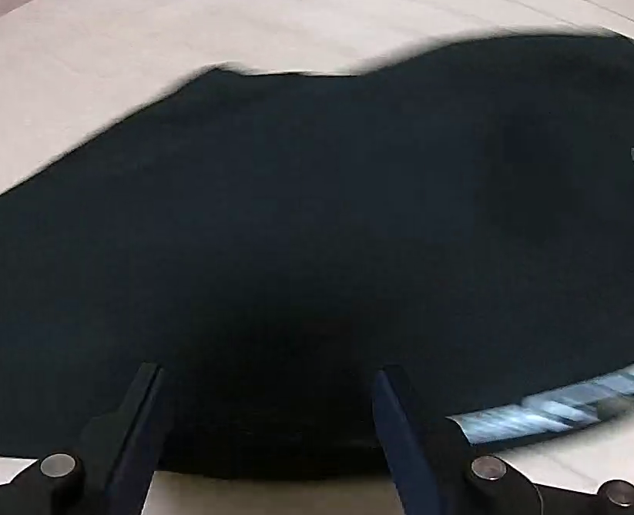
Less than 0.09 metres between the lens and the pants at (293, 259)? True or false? False
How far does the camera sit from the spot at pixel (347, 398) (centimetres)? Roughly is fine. ~13 centimetres
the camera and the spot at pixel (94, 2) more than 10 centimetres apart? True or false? True
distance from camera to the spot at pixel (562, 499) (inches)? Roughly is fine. ~3 inches
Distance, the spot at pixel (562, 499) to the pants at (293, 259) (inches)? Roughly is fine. ~4 inches
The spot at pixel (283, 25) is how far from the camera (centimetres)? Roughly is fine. ~22 centimetres
